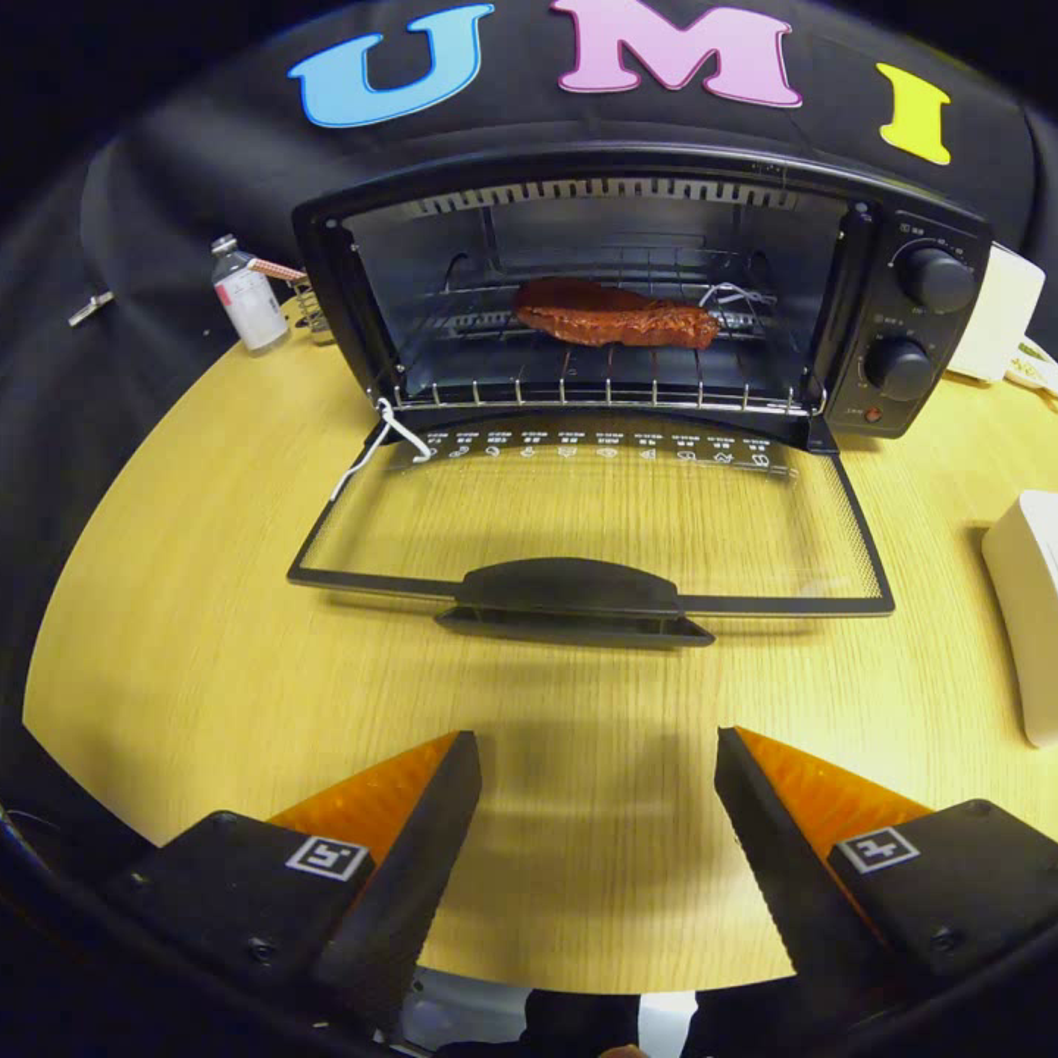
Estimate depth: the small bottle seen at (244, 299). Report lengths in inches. The depth is 13.2 inches.
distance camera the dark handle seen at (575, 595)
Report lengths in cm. Roughly 18.3 centimetres.
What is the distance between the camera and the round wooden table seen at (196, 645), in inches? Maybe 8.5 inches.
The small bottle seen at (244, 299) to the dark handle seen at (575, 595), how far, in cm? Just about 50.6 centimetres.
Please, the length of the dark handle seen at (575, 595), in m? close to 0.090 metres
